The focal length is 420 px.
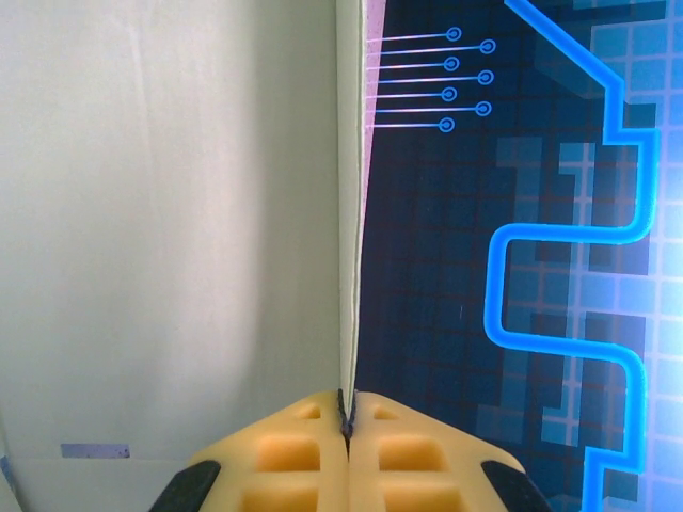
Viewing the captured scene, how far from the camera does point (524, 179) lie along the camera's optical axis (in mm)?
447

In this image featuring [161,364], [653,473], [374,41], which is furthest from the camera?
[374,41]

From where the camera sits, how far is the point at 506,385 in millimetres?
432

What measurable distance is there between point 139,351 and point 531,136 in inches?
17.57

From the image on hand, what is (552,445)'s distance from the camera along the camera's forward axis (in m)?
0.415

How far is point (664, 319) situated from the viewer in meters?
0.398

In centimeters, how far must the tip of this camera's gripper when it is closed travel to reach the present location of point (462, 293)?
38.3

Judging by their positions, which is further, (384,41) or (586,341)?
(384,41)

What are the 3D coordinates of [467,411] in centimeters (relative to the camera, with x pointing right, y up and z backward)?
(13.2, -16.0, -44.0)

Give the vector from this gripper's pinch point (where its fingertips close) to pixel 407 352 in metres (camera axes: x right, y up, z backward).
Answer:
(0.070, -0.068, -0.371)

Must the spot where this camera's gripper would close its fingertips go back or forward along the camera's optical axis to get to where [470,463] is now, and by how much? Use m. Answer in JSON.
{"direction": "back", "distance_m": 0.032}

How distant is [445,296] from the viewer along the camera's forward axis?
0.458 metres

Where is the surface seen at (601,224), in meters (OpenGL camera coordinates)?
(0.263, 0.036, -0.421)

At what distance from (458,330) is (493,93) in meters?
0.266

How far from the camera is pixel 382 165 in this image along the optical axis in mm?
493

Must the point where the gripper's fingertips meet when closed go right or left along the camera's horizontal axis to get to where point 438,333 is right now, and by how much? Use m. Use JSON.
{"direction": "right", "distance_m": 0.102}

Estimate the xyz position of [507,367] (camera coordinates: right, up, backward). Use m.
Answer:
(0.171, -0.112, -0.434)

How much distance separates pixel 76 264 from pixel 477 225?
15.86 inches

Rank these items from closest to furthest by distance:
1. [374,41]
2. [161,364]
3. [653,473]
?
[161,364] < [653,473] < [374,41]

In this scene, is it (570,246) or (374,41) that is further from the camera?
(374,41)

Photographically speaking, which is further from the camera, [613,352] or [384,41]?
[384,41]

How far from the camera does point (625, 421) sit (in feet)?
1.309

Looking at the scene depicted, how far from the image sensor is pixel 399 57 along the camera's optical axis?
0.501 meters

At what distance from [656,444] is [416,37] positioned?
19.63 inches

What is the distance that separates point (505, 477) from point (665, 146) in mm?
485

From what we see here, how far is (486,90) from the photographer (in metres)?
0.467

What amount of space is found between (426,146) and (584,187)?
171 mm
